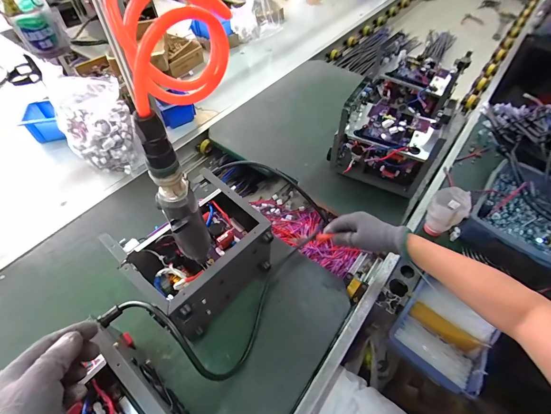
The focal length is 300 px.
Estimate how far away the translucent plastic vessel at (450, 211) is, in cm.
61.5
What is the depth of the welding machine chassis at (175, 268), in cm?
52.9
